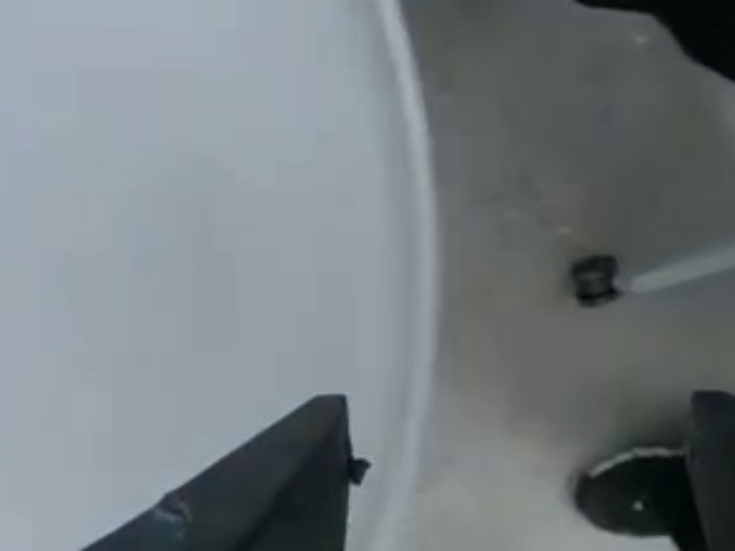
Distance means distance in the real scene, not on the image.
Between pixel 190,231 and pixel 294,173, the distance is 2.1 cm.
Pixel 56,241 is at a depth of 14.1 cm.
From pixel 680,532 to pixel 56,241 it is 104.5 cm.
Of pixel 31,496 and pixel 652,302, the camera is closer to pixel 31,496.
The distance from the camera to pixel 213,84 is 14.3 cm.
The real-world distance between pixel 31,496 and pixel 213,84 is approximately 7.7 cm.
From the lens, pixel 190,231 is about 14.6 cm away.
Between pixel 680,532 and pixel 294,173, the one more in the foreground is pixel 294,173.
